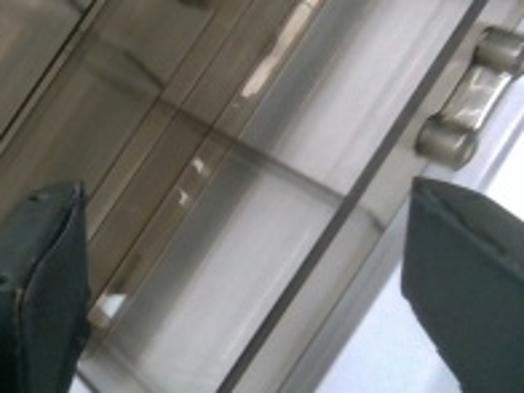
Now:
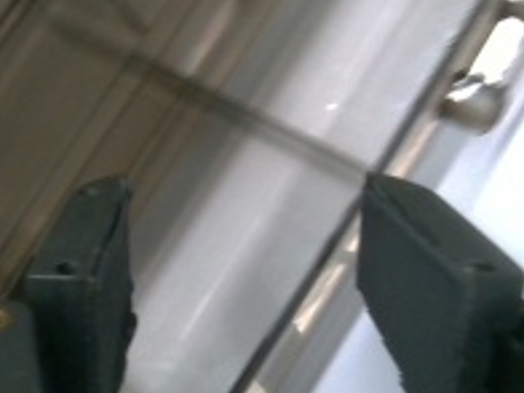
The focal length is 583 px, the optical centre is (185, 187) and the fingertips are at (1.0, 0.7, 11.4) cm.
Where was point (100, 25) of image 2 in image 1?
[127, 77]
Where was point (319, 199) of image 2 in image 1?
[320, 229]
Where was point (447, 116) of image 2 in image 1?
[425, 154]
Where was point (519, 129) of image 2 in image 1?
[502, 166]
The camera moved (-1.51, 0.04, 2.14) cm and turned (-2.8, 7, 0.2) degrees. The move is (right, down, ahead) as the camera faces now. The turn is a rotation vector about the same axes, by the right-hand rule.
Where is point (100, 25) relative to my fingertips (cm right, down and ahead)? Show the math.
Same point in image 1: (127, 77)
Lens distortion: small
Corrected for the turn = (127, 77) rotated by (2.8, -7, -0.2) degrees = (52, 45)
Disparity in x = 52 - 100 = -48 px
Pixels from centre = 52 - 185 = -133 px
Depth = (focal length * move right - pixels from centre * move ahead) / disparity = (583 * (-1.51) - (-133) * 2.14) / (-48) = (-880.33 - (-284.62)) / (-48) = -595.71 / (-48) = 12.4 cm
Right of the camera = (x - centre x) * depth / focal length = (100 - 185) * 12.4 / 583 = -1.8 cm
Down from the camera = (y - centre y) * depth / focal length = (25 - 187) * 12.4 / 583 = -3.4 cm
Offset = (right, down, depth) - fingertips = (-1.8, -3.4, 12.4) - (1.0, 0.7, 11.4) = (-2.8, -4.1, 1.0) cm
Is that point where the fingertips would close? no
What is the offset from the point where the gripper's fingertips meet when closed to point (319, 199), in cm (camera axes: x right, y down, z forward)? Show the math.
Same point in image 1: (320, 229)
Lens distortion: small
Corrected for the turn = (320, 229) rotated by (2.8, -7, -0.2) degrees = (247, 200)
Disparity in x = 247 - 319 = -72 px
Pixels from centre = 247 - 185 = 62 px
Depth = (focal length * move right - pixels from centre * move ahead) / disparity = (583 * (-1.51) - 62 * 2.14) / (-72) = (-880.33 - 132.68) / (-72) = -1013.01 / (-72) = 14.1 cm
Right of the camera = (x - centre x) * depth / focal length = (319 - 185) * 14.1 / 583 = 3.2 cm
Down from the camera = (y - centre y) * depth / focal length = (199 - 187) * 14.1 / 583 = 0.3 cm
Offset = (right, down, depth) - fingertips = (3.2, 0.3, 14.1) - (1.0, 0.7, 11.4) = (2.2, -0.4, 2.7) cm
Is that point where the fingertips would close? no
